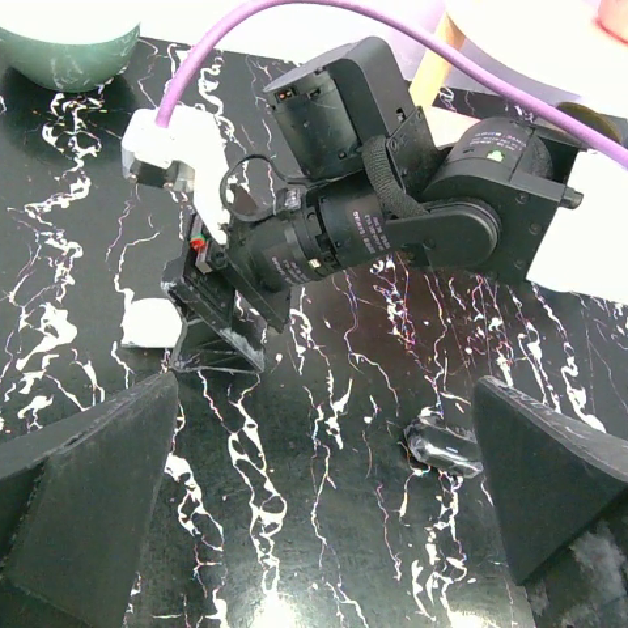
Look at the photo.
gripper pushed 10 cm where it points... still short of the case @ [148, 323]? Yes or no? yes
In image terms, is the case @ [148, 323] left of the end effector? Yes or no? yes
